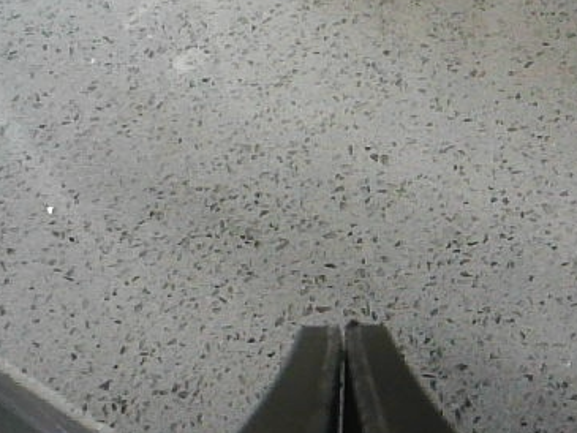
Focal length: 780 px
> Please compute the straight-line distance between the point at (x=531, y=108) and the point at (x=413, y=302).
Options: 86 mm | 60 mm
86 mm
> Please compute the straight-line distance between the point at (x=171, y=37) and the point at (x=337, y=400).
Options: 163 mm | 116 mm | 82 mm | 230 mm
230 mm
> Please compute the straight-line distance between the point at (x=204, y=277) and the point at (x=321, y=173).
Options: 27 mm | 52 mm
52 mm
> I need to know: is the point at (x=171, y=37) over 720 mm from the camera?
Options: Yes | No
No
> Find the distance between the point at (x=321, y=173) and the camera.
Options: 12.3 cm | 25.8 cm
25.8 cm
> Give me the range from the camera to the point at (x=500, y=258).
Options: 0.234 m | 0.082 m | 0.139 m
0.234 m
